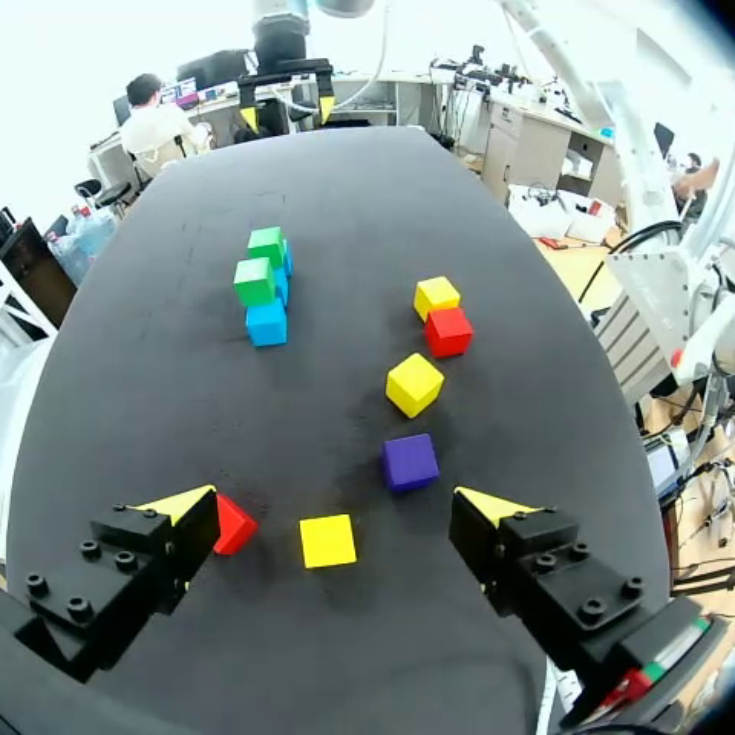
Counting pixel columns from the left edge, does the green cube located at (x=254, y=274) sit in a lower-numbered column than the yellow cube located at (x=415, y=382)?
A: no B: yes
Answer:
B
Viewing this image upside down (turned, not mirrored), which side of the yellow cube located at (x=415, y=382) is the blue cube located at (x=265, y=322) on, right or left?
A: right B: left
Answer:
A
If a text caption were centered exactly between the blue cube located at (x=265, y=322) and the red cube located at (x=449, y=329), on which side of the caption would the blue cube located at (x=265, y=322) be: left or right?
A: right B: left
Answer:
B
